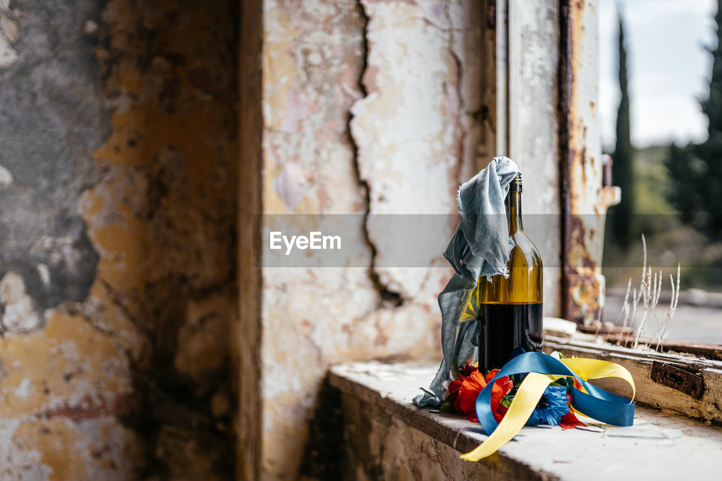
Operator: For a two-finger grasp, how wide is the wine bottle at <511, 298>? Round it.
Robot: Roughly 8 cm
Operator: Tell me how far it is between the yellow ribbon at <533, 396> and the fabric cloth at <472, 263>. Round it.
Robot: Roughly 20 cm
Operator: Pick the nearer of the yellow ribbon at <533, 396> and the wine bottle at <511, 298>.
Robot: The yellow ribbon
